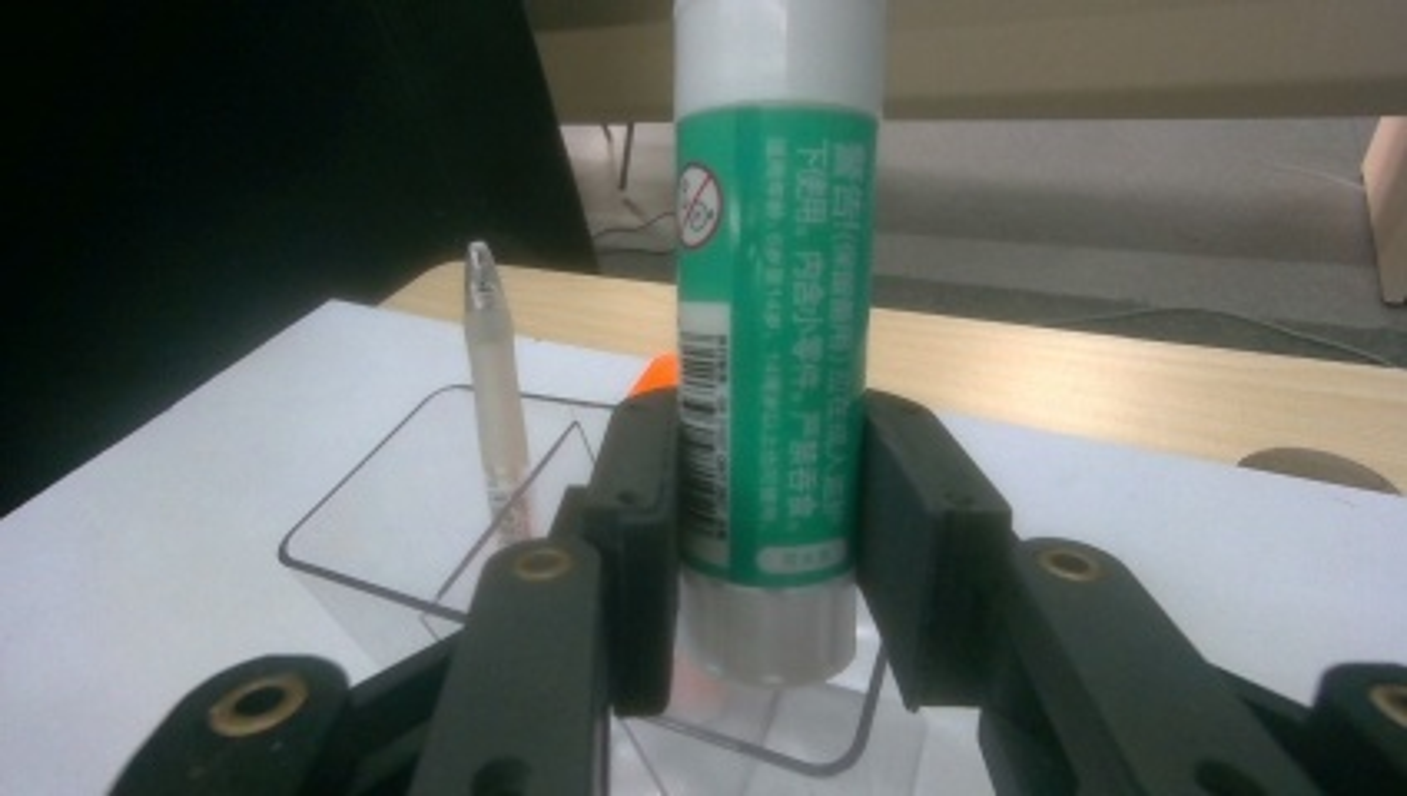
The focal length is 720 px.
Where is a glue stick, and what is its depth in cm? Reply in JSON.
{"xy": [774, 300], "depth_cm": 7.2}
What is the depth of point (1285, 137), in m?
1.814
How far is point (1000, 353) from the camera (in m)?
0.350
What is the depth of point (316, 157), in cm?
104.4
